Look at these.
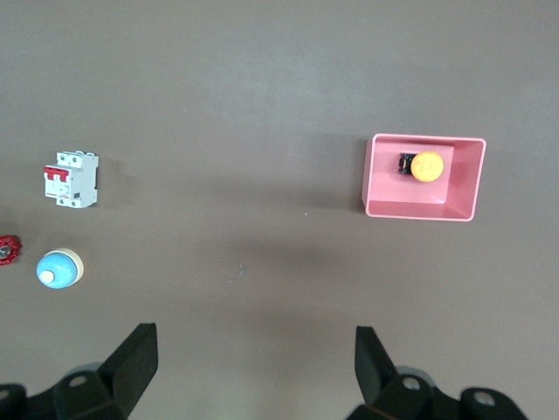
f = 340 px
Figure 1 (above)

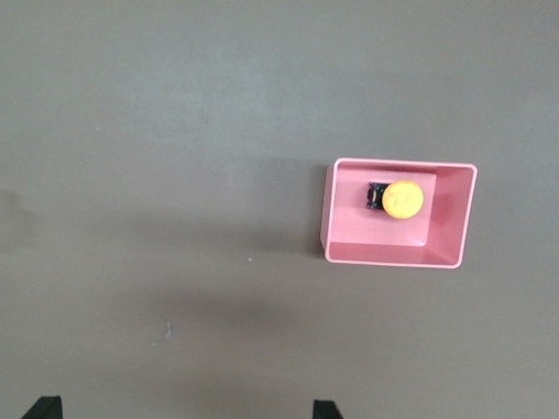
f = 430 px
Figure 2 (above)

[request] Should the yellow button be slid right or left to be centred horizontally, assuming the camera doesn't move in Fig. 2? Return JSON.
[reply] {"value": "left"}
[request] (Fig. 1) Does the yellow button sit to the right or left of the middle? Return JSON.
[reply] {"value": "right"}
